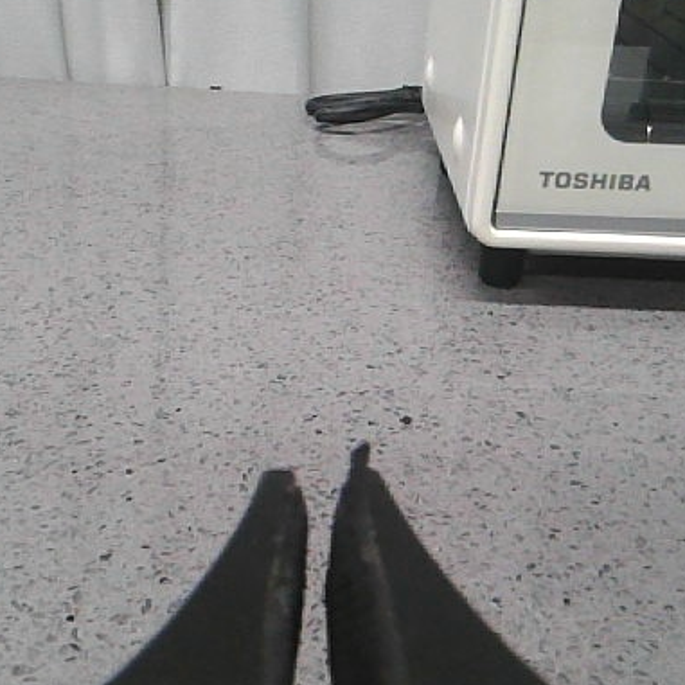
Operator question: is the oven on the right of the gripper?
Answer: yes
In the approach direction, what's the distance between the fingertips and the oven in millimetres?
Answer: about 217 mm
In the gripper's own coordinates, how far up or down is the oven from its approach axis in millimetres?
Answer: up 12 mm
